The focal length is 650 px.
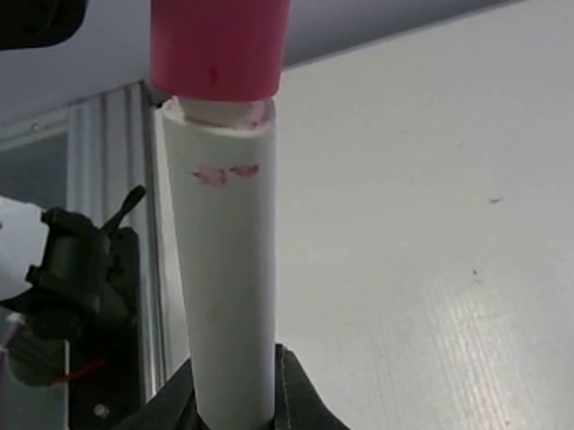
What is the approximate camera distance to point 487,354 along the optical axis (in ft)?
1.673

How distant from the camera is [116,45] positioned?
2.330 ft

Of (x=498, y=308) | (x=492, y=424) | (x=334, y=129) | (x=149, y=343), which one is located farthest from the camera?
(x=334, y=129)

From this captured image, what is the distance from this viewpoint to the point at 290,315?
568mm

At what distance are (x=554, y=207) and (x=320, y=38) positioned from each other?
0.324m

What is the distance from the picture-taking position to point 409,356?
523 millimetres

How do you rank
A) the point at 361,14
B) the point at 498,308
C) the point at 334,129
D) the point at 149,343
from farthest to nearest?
the point at 361,14 > the point at 334,129 > the point at 149,343 > the point at 498,308

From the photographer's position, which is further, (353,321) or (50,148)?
(50,148)

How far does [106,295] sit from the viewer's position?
540mm

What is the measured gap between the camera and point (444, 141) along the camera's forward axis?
62.6 cm

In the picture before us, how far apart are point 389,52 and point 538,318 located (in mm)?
325

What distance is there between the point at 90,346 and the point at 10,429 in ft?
0.367

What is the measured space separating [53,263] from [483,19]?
19.40 inches

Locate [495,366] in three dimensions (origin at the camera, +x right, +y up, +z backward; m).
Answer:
(0.163, -0.119, -0.504)

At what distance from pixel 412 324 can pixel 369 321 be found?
0.036 metres

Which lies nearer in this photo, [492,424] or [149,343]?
[492,424]

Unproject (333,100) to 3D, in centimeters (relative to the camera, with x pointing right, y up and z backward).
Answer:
(4.7, 11.7, -68.4)

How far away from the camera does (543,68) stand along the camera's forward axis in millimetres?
642

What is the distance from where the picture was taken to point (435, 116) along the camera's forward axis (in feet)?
2.109

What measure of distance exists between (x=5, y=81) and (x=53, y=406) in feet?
1.195

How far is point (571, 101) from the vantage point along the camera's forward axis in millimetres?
616

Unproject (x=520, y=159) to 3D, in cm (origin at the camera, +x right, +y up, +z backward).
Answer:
(20.9, 4.9, -59.6)
